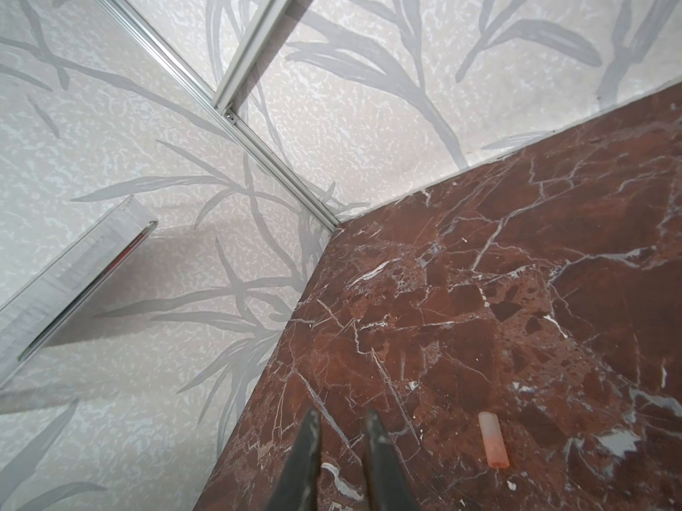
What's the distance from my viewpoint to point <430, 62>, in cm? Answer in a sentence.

It's about 45.0 centimeters away.

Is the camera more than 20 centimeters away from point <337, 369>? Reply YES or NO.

YES

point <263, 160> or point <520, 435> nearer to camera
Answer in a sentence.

Point <520, 435> is in front.

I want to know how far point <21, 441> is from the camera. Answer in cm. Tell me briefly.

About 42.4 centimeters.

